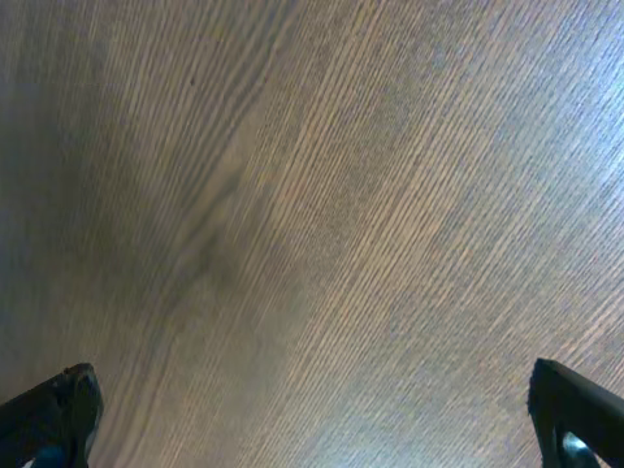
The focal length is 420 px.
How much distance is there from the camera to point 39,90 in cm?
22.0

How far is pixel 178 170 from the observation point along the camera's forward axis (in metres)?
0.217

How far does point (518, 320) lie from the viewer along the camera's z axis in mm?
203

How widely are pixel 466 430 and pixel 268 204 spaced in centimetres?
15.9

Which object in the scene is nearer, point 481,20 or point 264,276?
point 481,20

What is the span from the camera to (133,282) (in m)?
0.242

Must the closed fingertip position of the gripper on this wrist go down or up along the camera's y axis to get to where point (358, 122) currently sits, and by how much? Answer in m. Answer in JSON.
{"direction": "up", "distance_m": 0.085}

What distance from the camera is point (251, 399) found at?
249mm

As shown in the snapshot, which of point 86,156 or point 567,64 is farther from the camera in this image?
point 86,156

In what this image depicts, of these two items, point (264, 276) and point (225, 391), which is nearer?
point (264, 276)

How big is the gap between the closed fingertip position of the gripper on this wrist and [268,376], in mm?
156

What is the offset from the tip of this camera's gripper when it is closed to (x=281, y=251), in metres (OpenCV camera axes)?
(-0.014, -0.025, 0.123)

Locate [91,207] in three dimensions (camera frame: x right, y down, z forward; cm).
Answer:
(-12.4, -1.5, 23.4)

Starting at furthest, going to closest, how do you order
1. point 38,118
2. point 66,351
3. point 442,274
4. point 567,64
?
point 66,351
point 38,118
point 442,274
point 567,64

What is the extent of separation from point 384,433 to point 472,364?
0.065 m

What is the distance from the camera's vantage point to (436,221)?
19.7cm

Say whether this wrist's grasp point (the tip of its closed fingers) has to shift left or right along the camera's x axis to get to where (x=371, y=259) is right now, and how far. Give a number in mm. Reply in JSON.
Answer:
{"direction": "right", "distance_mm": 31}

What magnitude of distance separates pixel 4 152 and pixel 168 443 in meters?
0.205

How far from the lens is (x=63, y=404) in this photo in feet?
0.266

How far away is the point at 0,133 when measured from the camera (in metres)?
0.232

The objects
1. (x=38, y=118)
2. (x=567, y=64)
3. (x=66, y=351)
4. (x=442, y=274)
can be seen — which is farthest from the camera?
(x=66, y=351)

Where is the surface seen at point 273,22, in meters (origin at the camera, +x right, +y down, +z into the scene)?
(-0.017, -0.094, 0.187)

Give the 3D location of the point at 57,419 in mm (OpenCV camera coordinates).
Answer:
(-49, 36, 79)

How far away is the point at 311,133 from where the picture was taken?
19.7 centimetres

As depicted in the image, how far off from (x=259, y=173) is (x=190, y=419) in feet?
0.538

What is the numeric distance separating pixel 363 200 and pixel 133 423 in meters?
0.213

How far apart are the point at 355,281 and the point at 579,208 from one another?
0.343 feet
